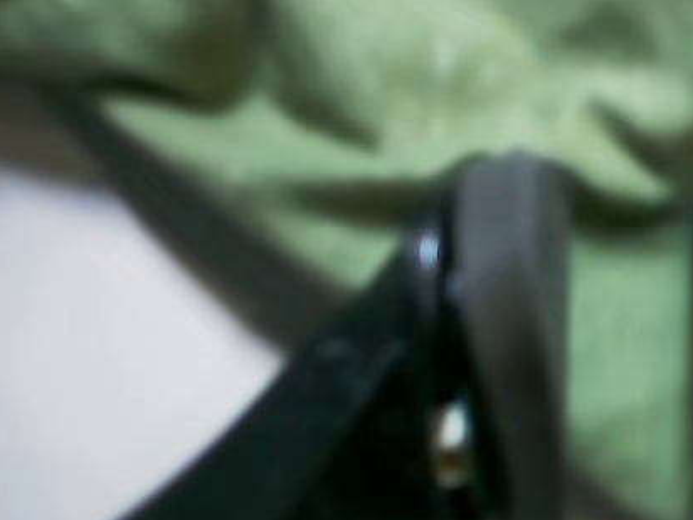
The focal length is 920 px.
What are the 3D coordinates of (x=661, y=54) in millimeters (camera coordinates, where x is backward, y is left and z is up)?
(-99, -35, 23)

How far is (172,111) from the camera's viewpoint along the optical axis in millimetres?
133

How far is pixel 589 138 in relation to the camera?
4.04 inches

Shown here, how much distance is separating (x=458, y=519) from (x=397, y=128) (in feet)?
0.154

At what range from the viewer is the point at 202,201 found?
142 mm

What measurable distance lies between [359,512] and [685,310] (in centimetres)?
4.1

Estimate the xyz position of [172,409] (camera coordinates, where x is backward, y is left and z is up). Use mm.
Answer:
(-139, 22, -21)

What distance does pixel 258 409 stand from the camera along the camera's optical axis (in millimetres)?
81

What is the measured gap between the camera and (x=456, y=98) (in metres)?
0.112

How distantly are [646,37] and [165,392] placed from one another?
0.268 feet

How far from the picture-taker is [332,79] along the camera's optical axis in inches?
4.60

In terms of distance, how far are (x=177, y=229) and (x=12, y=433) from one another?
0.119 feet

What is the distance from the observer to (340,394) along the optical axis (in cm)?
8.1

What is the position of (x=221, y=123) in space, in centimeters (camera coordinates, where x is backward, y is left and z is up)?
(-12.9, 1.4, 1.7)

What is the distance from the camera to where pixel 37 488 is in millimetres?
144

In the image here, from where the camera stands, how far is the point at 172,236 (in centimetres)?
14.4
